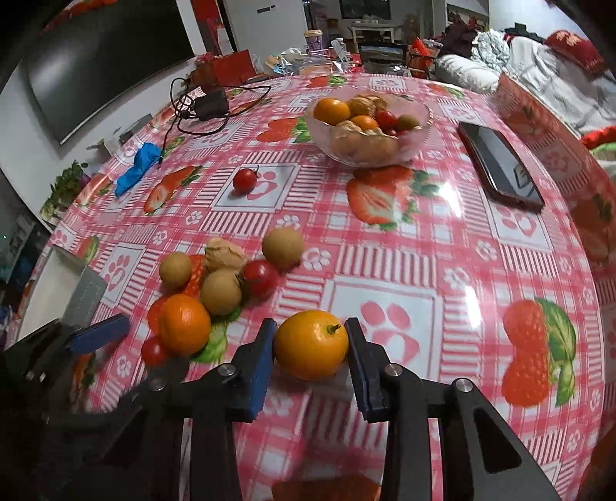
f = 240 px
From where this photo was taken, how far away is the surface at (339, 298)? approx. 140 mm
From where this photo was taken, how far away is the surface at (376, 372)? approx. 77 mm
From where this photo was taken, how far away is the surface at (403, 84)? approx. 350 mm
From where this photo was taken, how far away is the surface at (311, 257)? approx. 159 mm
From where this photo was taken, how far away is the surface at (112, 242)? approx. 215 mm
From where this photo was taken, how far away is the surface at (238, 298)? approx. 134 mm
